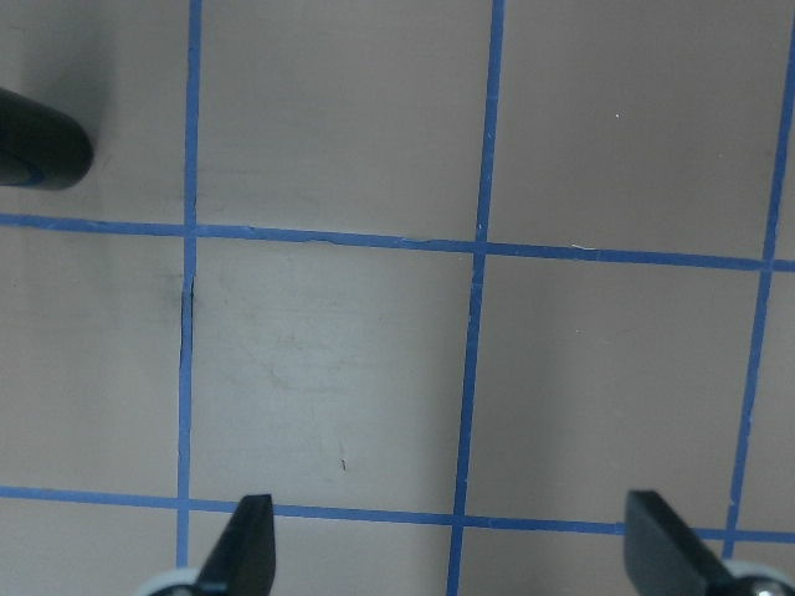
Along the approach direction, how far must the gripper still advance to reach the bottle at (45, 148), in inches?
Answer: About 10.7 in.
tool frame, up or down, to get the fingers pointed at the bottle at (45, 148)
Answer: Up.
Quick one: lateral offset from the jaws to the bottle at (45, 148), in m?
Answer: Left 0.270 m.
